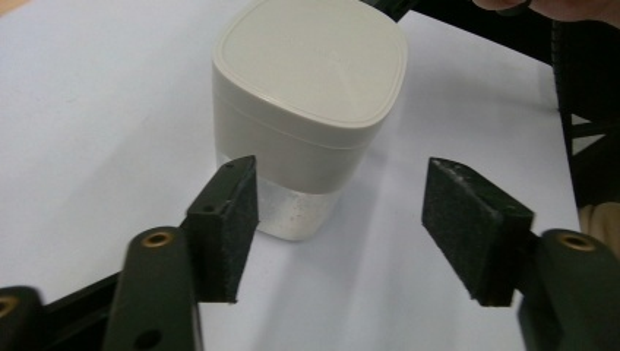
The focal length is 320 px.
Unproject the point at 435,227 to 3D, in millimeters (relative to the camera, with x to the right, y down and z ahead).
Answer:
(40, 16, 100)

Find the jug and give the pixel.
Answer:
[307,95]

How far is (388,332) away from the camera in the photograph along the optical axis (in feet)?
0.61

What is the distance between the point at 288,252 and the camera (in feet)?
0.66

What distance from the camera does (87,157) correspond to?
20.7cm

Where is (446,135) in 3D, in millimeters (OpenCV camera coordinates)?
(123, -37, 286)

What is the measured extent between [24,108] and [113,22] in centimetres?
11.1

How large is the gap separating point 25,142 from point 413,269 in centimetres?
26.7

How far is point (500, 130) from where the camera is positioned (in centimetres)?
30.4

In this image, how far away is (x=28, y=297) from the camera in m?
0.06

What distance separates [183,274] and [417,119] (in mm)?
268

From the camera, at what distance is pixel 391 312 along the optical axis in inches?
7.62

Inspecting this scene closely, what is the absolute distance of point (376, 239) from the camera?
0.22 meters

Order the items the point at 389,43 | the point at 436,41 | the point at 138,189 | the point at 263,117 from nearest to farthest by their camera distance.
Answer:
the point at 263,117 → the point at 389,43 → the point at 138,189 → the point at 436,41

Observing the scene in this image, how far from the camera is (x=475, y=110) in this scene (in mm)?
312

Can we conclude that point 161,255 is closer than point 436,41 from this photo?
Yes

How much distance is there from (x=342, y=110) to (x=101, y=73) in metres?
0.22

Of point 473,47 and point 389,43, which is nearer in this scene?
point 389,43
